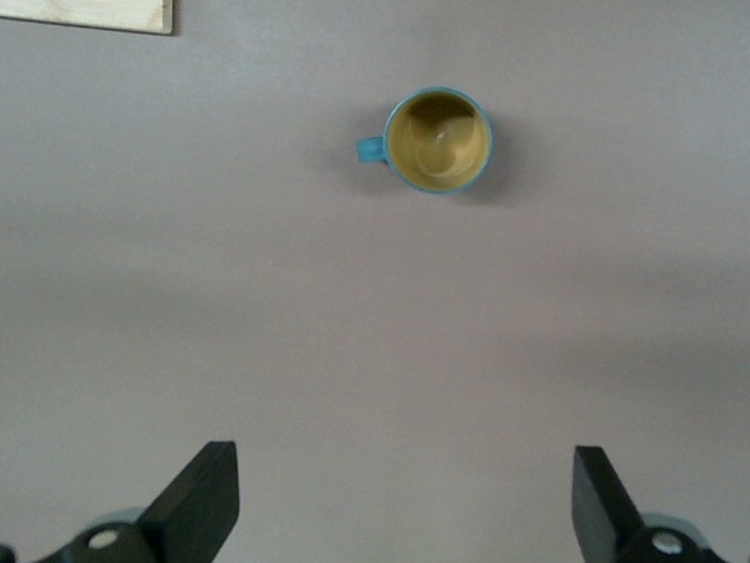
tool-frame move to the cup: right 0.003 m, then up 0.115 m, then forward 0.377 m
